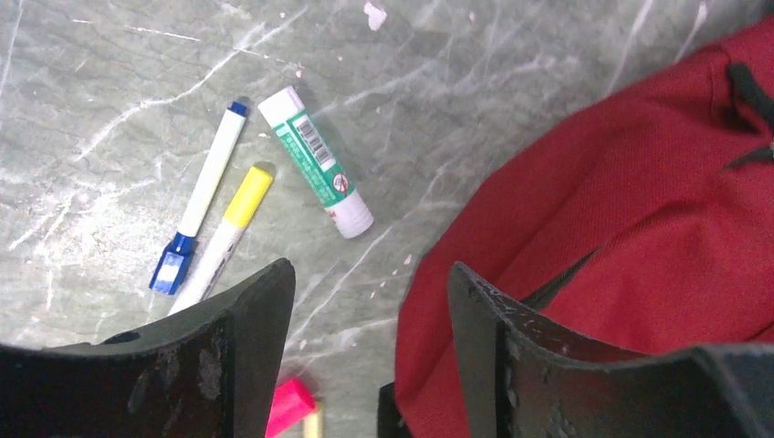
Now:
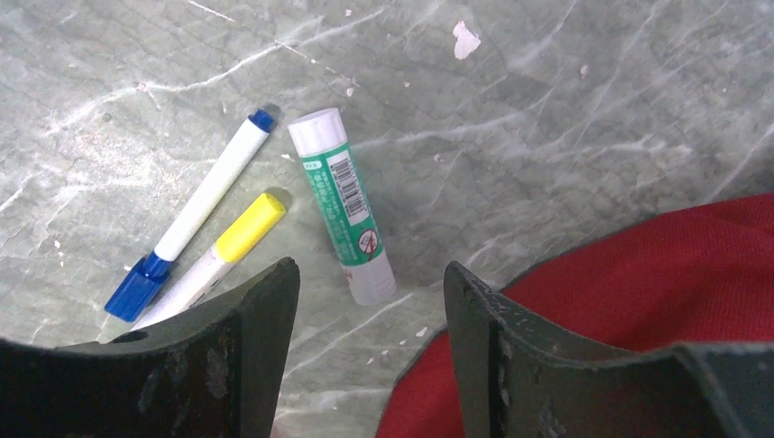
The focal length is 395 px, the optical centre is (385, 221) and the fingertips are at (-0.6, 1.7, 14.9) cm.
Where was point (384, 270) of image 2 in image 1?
[360, 205]
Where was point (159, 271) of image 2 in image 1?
[185, 246]
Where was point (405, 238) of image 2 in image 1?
[372, 181]
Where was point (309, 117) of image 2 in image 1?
[272, 96]
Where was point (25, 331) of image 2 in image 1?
[89, 327]
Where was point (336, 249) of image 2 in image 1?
[318, 196]
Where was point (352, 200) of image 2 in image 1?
[320, 151]
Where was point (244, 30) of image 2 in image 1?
[209, 45]
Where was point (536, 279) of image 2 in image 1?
[488, 194]
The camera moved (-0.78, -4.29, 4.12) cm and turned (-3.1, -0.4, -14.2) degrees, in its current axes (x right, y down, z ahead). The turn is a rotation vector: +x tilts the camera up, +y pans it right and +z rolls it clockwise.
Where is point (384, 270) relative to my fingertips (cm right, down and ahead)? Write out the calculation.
Same point in image 1: (360, 205)
Lens distortion: small
Without the rotation = (360, 205) rotated by (3.1, 0.4, 14.2) degrees = (370, 178)
Parallax in y = 178 - 270 = -92 px
Pixels from centre = 178 - 221 = -43 px
Depth = (focal length * move down - pixels from centre * move ahead) / parallax = (395 * (-4.29) - (-43) * 4.12) / (-92) = (-1694.55 - (-177.16)) / (-92) = -1517.39 / (-92) = 16.5 cm
Right of the camera = (x - centre x) * depth / focal length = (384 - 385) * 16.5 / 395 = 0.0 cm
Down from the camera = (y - centre y) * depth / focal length = (270 - 221) * 16.5 / 395 = 2.0 cm
From the fingertips = (right, down, depth) - fingertips = (0.0, 2.0, 16.5) - (-0.6, 1.7, 14.9) = (0.6, 0.3, 1.6) cm
Between the fingers? maybe
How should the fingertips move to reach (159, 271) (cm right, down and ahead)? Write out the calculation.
Same point in image 1: (185, 246)
Lens distortion: small
Without the rotation = (185, 246) rotated by (3.1, 0.4, 14.2) degrees = (191, 175)
Parallax in y = 175 - 271 = -96 px
Pixels from centre = 175 - 221 = -46 px
Depth = (focal length * move down - pixels from centre * move ahead) / parallax = (395 * (-4.29) - (-46) * 4.12) / (-96) = (-1694.55 - (-189.52)) / (-96) = -1505.03 / (-96) = 15.7 cm
Right of the camera = (x - centre x) * depth / focal length = (159 - 385) * 15.7 / 395 = -9.0 cm
Down from the camera = (y - centre y) * depth / focal length = (271 - 221) * 15.7 / 395 = 2.0 cm
From the fingertips = (right, down, depth) - fingertips = (-9.0, 2.0, 15.7) - (-0.6, 1.7, 14.9) = (-8.4, 0.3, 0.8) cm
Between the fingers? no
